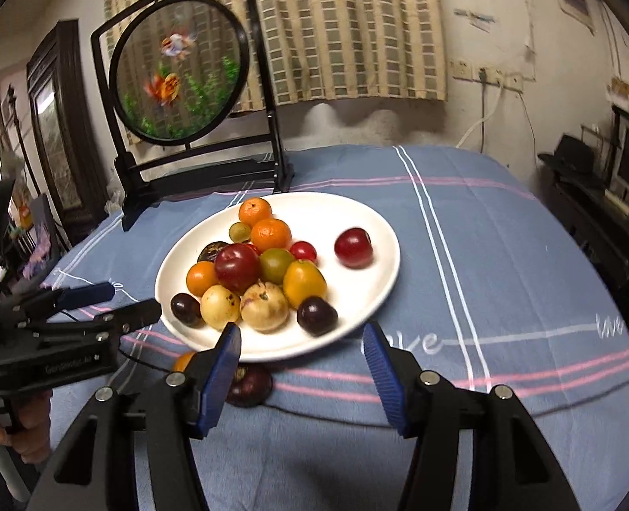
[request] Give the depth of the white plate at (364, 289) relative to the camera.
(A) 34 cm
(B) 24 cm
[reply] (B)
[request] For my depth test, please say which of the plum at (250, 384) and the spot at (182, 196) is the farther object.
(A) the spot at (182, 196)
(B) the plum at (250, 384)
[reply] (A)
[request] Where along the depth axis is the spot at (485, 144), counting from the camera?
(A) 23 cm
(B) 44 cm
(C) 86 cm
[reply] (C)
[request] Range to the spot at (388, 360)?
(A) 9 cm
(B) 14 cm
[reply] (A)
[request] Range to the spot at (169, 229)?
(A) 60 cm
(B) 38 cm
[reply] (B)
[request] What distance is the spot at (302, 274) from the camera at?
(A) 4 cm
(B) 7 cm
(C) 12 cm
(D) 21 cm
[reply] (D)
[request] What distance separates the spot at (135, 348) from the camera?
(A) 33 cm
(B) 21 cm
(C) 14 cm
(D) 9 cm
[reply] (B)
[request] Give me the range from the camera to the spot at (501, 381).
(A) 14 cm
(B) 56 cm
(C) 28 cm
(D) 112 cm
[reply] (A)
